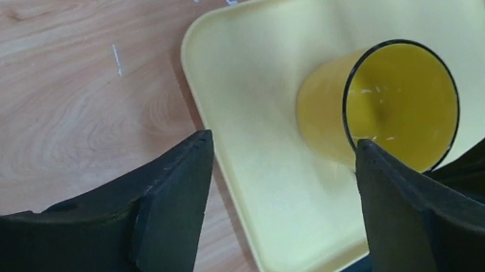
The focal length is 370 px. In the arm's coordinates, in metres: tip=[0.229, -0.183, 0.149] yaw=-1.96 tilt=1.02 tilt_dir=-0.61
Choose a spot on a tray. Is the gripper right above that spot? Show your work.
Tray: pixel (251, 52)
Spot straight below the gripper: (223, 139)
Gap right in the image ~ 0.017 m
Gap up in the image ~ 0.066 m
Image right, in the arm's axes = (cos(yaw), sin(yaw)) = (cos(-1.96), sin(-1.96)) = (-0.379, -0.925)
Image up, in the arm's axes = (-sin(yaw), cos(yaw)) = (0.925, -0.379)
Move = gap right * image right + gap up * image up = 0.017 * (-0.379, -0.925) + 0.066 * (0.925, -0.379) = (0.055, -0.041) m
Goal = tip + move = (0.229, -0.183) + (0.055, -0.041) = (0.284, -0.224) m
Length of the move = sqrt(0.055**2 + (-0.041)**2) = 0.069 m
Lined up (within 0.02 m)? 0.069 >= 0.02, so no
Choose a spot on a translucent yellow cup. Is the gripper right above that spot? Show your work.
Translucent yellow cup: pixel (388, 93)
Spot straight below the gripper: (223, 139)
Gap right in the image ~ 0.124 m
Gap up in the image ~ 0.039 m
Image right, in the arm's axes = (cos(yaw), sin(yaw)) = (cos(-1.96), sin(-1.96)) = (-0.379, -0.925)
Image up, in the arm's axes = (-sin(yaw), cos(yaw)) = (0.925, -0.379)
Move = gap right * image right + gap up * image up = 0.124 * (-0.379, -0.925) + 0.039 * (0.925, -0.379) = (-0.011, -0.129) m
Goal = tip + move = (0.229, -0.183) + (-0.011, -0.129) = (0.218, -0.312) m
Length of the move = sqrt((-0.011)**2 + (-0.129)**2) = 0.129 m
Lined up (within 0.02 m)? 0.129 >= 0.02, so no
